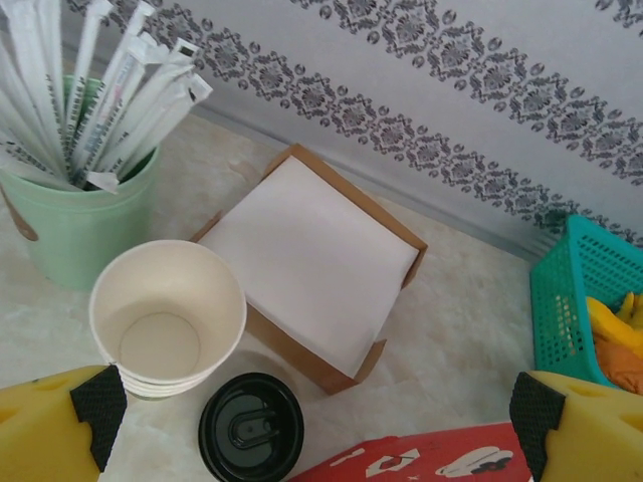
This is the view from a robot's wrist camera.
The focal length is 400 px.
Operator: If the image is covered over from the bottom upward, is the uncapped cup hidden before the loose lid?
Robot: no
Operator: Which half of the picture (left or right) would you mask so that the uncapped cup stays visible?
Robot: right
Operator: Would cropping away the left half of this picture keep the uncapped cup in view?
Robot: no
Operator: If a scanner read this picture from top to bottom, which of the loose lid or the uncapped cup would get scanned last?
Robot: the loose lid
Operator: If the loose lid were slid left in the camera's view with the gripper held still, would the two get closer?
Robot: no
